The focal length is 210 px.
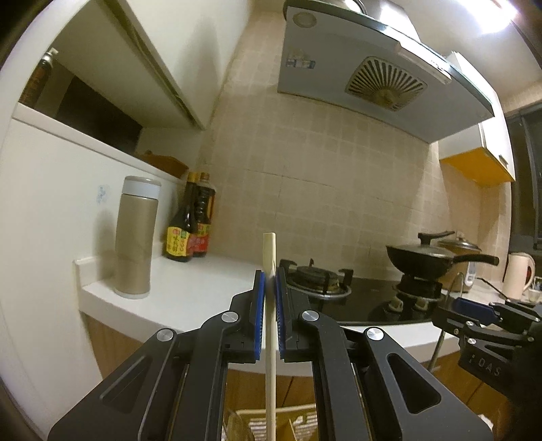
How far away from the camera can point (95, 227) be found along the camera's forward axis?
286 mm

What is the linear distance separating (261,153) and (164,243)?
51.6 cm

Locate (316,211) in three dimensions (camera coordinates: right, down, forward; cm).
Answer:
(18.6, -5.4, 84.5)

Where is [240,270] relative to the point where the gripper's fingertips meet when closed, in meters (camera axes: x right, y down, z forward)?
(-0.096, 0.106, 0.507)

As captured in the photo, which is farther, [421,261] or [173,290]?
[421,261]

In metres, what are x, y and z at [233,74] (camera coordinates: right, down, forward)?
(-0.187, -0.732, 0.812)

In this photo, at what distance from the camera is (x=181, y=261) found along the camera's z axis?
0.580m

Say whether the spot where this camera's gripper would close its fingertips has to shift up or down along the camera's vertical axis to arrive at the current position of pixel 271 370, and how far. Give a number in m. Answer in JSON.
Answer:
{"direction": "down", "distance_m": 0.060}

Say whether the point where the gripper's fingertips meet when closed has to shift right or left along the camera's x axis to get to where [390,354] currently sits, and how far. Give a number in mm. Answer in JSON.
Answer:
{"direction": "right", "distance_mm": 40}

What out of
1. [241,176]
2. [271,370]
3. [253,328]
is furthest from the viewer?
[241,176]

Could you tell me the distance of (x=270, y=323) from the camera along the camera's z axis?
119 mm

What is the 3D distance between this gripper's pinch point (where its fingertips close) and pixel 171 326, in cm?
21.2

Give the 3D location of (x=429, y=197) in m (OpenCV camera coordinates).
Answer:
(0.834, -0.146, 0.871)

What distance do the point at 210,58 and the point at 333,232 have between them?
86.0 centimetres

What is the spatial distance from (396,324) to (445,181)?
1.019 m

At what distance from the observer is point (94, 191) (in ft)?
0.884

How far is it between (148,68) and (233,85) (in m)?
0.545

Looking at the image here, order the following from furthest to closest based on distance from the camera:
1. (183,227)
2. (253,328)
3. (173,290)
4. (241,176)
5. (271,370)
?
1. (241,176)
2. (183,227)
3. (173,290)
4. (271,370)
5. (253,328)

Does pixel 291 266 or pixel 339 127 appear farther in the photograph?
pixel 339 127

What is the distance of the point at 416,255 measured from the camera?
1.752 feet

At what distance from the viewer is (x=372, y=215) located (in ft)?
2.810

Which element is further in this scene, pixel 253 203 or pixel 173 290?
pixel 253 203

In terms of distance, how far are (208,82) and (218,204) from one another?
1.654 ft

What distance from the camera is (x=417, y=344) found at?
26.5 centimetres

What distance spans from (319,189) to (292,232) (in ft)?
0.697

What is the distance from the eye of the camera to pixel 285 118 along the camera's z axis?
82.9cm

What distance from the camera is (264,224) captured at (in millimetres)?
836
